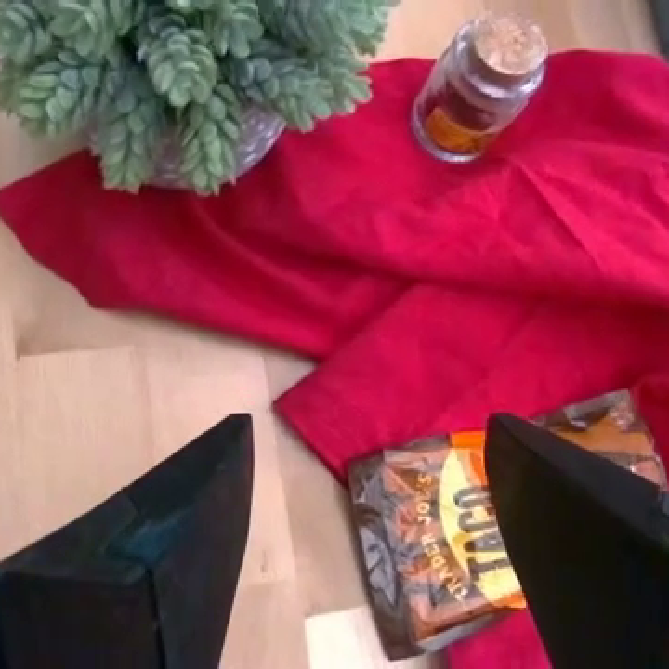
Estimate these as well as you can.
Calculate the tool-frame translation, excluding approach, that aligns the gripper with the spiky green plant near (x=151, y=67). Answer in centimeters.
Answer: Shift 5.3 cm to the left and 6.7 cm up.
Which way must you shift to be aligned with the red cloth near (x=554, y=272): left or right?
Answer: Right!
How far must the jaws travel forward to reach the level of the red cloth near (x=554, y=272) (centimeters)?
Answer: Something like 12.8 cm.
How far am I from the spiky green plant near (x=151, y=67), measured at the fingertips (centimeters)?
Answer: My estimate: 11.2 cm.
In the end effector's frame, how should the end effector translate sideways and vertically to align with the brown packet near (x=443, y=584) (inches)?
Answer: To center the brown packet near (x=443, y=584) on the tool axis, the gripper moves 1.5 in to the right and 4.5 in down.
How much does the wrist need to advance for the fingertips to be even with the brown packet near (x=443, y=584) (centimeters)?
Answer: 8.6 cm more.
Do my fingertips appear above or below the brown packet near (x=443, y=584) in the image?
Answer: In the image, the fingertips are above the brown packet near (x=443, y=584).
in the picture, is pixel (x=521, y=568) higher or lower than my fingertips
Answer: Pixel (x=521, y=568) is lower in the picture.
